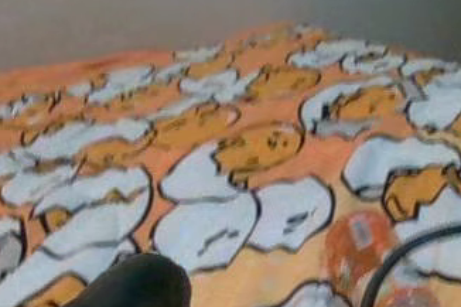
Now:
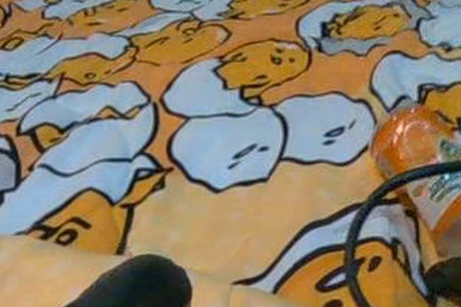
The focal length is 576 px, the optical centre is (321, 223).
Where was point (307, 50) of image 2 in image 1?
[302, 133]
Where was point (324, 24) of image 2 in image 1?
[326, 106]
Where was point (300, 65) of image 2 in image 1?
[291, 149]
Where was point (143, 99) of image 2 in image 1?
[145, 183]
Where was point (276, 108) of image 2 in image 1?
[257, 193]
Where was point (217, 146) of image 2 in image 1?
[193, 231]
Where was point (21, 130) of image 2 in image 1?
[35, 213]
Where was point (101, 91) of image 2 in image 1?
[112, 175]
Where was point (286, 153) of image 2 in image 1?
[250, 239]
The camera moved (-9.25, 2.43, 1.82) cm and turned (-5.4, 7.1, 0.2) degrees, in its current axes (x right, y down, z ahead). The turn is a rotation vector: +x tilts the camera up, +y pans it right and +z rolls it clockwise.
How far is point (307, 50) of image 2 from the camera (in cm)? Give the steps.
Same point in image 1: (302, 133)
Lens distortion: small
Without the rotation = (302, 133) rotated by (5.4, -7.1, -0.2) degrees = (228, 75)
Shift in x = 228 - 307 = -79 px
Pixels from centre = 228 - 321 = -93 px
Depth = (focal length · move right - pixels from centre · move ahead) / shift = (576 · (-9.25) - (-93) · 1.82) / (-79) = (-5328 - (-169.26)) / (-79) = -5158.74 / (-79) = 65.3 cm
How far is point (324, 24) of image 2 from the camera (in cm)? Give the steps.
Same point in image 1: (326, 106)
Lens distortion: small
Without the rotation = (326, 106) rotated by (5.4, -7.1, -0.2) degrees = (253, 47)
Shift in x = 253 - 324 = -71 px
Pixels from centre = 253 - 321 = -68 px
Depth = (focal length · move right - pixels from centre · move ahead) / shift = (576 · (-9.25) - (-68) · 1.82) / (-71) = (-5328 - (-123.76)) / (-71) = -5204.24 / (-71) = 73.3 cm
